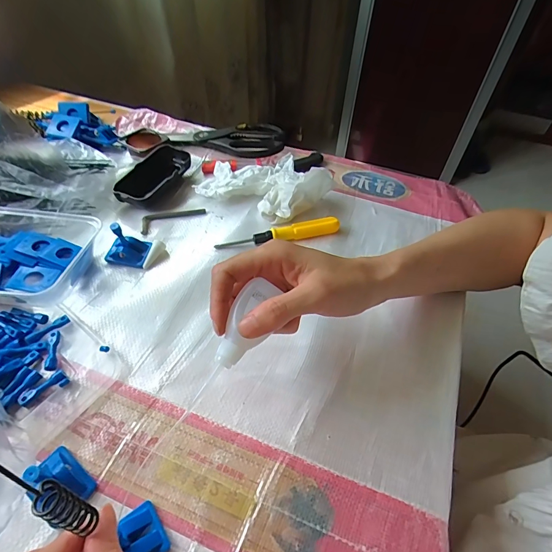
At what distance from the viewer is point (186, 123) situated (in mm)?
581

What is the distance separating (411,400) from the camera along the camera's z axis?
31.4cm

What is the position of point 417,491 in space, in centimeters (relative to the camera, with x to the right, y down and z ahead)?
(10.2, 15.6, 26.1)

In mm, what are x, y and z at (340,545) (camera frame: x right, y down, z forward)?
(43, 179, 240)

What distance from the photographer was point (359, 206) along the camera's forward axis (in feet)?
1.54

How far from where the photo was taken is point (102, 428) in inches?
11.35

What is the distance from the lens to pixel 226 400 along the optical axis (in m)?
0.30

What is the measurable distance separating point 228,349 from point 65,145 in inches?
15.69

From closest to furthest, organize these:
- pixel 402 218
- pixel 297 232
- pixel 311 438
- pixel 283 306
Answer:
pixel 283 306 → pixel 311 438 → pixel 297 232 → pixel 402 218

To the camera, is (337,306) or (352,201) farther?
(352,201)

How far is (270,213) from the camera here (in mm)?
426

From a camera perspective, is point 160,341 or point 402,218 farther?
point 402,218

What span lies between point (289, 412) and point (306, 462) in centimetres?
4.0

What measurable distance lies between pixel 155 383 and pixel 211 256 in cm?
14.7

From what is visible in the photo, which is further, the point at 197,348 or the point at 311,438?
the point at 197,348

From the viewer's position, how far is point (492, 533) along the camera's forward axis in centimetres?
31.9

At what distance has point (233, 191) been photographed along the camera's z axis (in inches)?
17.67

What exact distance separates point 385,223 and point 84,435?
0.38 m

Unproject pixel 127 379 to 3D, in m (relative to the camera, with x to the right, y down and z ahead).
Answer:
(-0.130, 0.091, 0.315)

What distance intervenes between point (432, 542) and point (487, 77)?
2.21m

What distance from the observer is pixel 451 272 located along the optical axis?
12.78 inches

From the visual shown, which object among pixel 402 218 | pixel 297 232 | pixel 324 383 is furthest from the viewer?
pixel 402 218

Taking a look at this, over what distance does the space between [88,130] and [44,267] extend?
24.9cm
